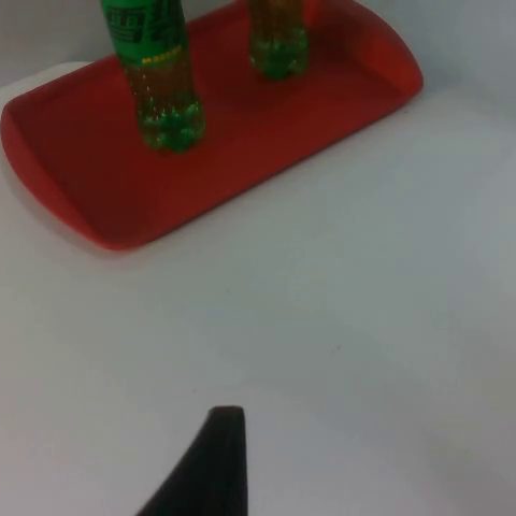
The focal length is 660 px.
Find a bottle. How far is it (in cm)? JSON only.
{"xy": [148, 37], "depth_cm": 51.3}
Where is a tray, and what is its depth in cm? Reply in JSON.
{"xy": [75, 149], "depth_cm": 62.5}
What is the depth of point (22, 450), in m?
0.435
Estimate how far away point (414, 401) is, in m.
0.432
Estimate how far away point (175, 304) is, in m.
0.501
